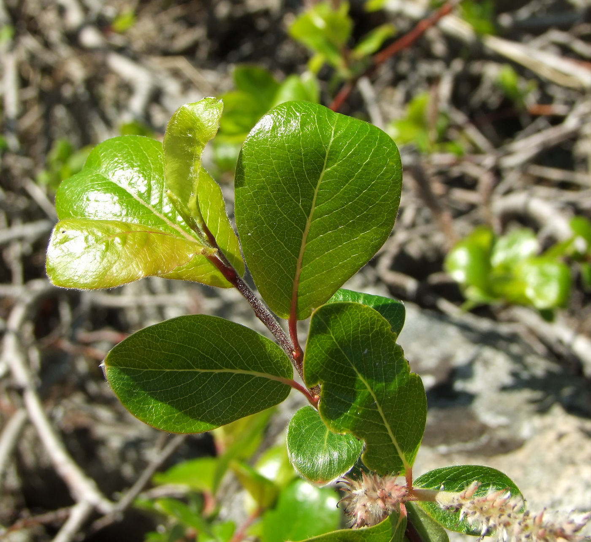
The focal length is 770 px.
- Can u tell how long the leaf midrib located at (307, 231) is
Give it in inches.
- 1.5 inches
